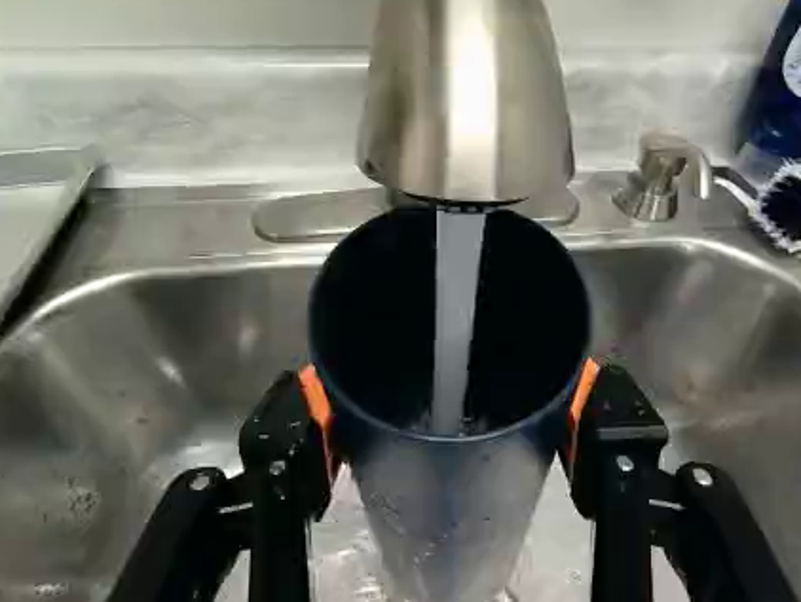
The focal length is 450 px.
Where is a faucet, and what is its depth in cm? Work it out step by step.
Location: (650, 192)
Edges: (649, 221), (687, 142)
Size in pixels = √((687 - 649)² + (221 - 142)²) = 88 px
Actual size ≈ 6.7 cm
Distance = focal length × actual size / size in pixels = 450 × 6.7 / 88 = 34.3 cm
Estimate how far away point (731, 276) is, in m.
0.356
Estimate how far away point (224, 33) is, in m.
0.354
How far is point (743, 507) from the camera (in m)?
0.110
